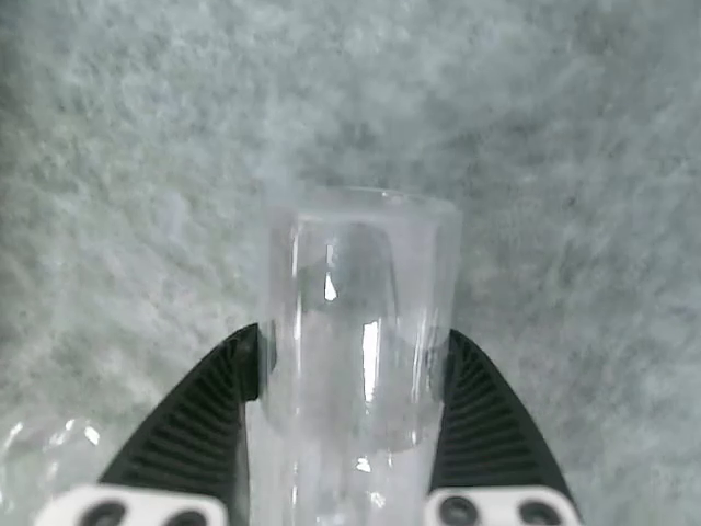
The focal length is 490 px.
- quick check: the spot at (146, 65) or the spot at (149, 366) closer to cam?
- The spot at (146, 65).
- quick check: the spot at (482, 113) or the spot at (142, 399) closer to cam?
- The spot at (482, 113).
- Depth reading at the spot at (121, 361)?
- Roughly 13.6 centimetres.
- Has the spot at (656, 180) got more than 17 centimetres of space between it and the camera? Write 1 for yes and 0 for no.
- 0
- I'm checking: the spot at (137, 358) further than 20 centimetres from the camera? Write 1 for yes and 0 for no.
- 0
